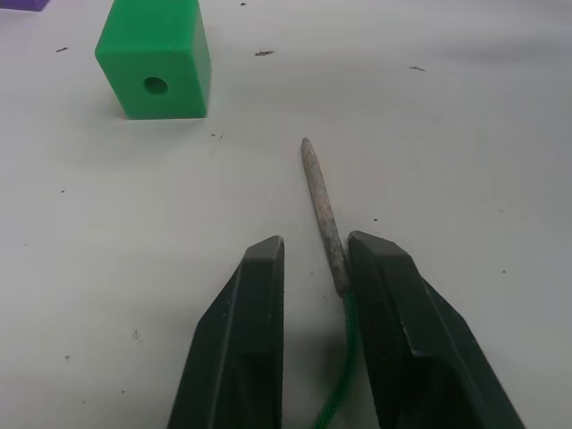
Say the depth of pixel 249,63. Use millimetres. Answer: Roughly 141 mm.
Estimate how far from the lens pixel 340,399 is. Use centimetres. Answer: It's about 8.4 cm away.
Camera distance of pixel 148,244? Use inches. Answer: I'd say 4.1 in.
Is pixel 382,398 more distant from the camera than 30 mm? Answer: yes
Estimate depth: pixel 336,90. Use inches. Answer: Pixel 336,90 sits about 5.3 in away.
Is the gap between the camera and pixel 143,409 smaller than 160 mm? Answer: yes
